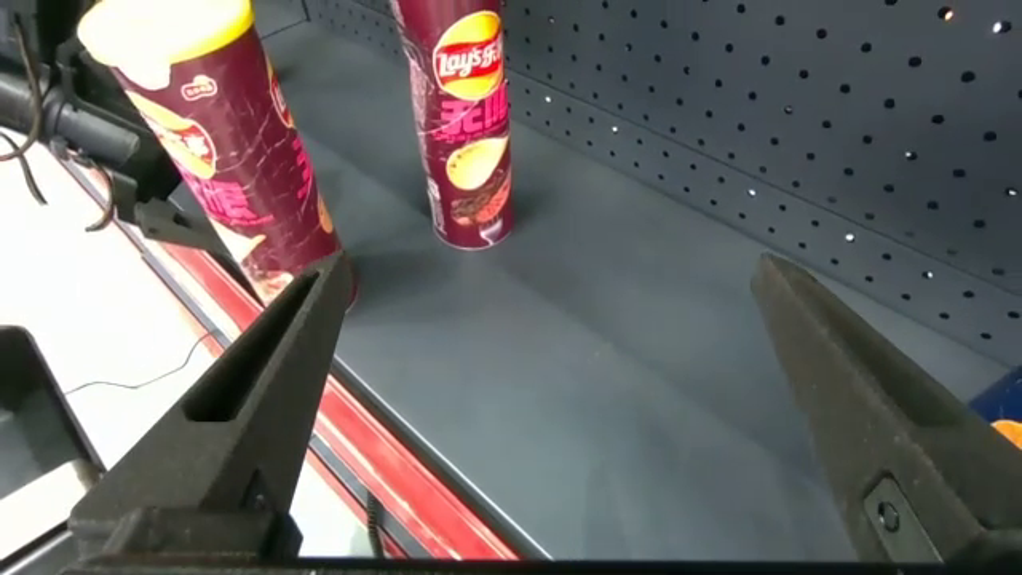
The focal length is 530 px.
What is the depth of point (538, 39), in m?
0.437
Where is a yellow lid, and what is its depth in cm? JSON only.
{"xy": [162, 32], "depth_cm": 20.6}
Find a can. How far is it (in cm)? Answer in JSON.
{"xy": [452, 32], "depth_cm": 26.6}
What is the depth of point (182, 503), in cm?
6.2
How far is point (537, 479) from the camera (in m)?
0.288
